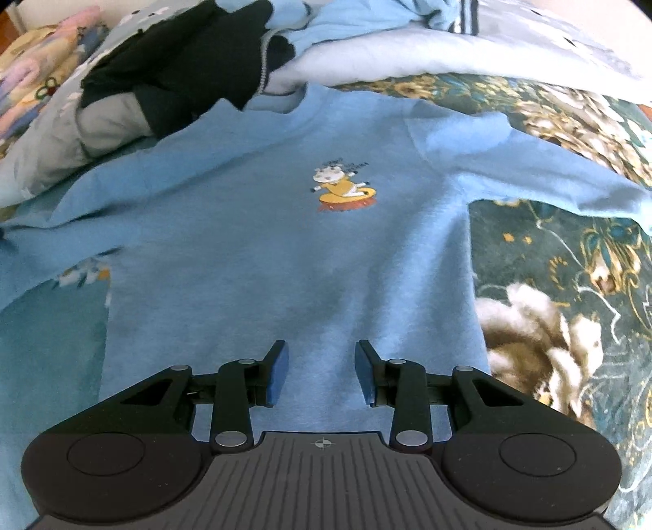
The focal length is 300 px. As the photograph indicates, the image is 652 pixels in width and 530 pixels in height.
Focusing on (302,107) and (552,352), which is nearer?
(552,352)

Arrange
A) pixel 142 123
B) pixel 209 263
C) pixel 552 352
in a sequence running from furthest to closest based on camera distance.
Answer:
1. pixel 142 123
2. pixel 209 263
3. pixel 552 352

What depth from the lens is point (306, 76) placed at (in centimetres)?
28.6

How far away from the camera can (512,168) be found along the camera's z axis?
0.723 feet

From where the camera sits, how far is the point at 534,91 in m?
0.300

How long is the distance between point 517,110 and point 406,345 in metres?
0.326

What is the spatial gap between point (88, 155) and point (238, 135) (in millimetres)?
245

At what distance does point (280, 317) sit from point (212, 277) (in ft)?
0.203

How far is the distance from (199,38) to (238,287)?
0.884 feet

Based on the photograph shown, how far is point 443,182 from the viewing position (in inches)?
8.50

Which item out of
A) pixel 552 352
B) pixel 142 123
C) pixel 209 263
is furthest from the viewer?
pixel 142 123

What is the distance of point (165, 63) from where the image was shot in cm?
23.1

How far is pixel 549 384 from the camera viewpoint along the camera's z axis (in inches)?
6.25

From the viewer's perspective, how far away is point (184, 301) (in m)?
0.209

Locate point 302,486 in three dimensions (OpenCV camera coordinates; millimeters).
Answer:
(-3, 36, 45)

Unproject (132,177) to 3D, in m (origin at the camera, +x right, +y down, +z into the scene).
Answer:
(-0.172, -0.093, 0.229)

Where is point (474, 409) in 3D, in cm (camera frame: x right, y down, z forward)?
(3.7, 3.1, 6.4)

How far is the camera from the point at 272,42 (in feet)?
0.821

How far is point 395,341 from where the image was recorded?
178 mm

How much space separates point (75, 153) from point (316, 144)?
12.74 inches

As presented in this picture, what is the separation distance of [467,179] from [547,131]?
0.625 feet

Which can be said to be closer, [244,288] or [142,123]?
[244,288]
